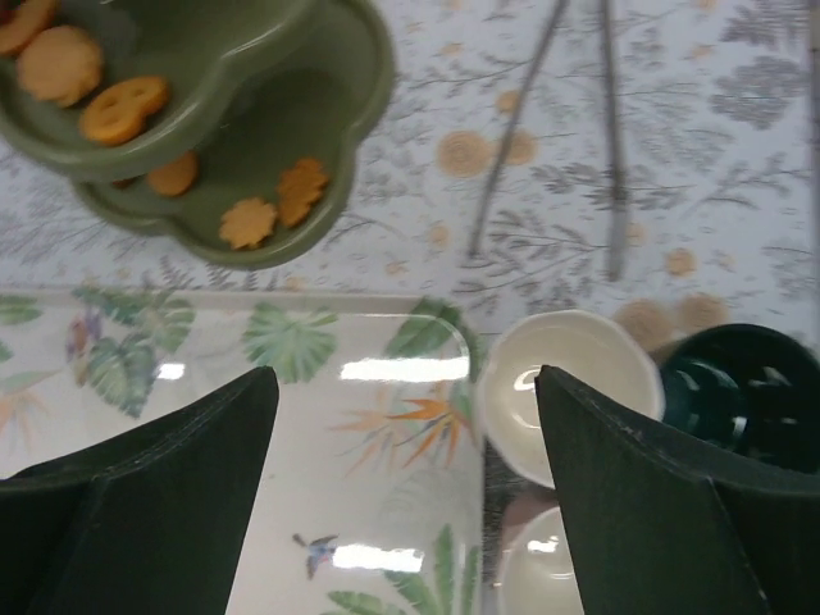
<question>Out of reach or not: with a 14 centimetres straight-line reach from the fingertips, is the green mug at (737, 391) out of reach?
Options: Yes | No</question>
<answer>Yes</answer>
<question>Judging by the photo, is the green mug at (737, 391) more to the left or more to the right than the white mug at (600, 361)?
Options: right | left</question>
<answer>right</answer>
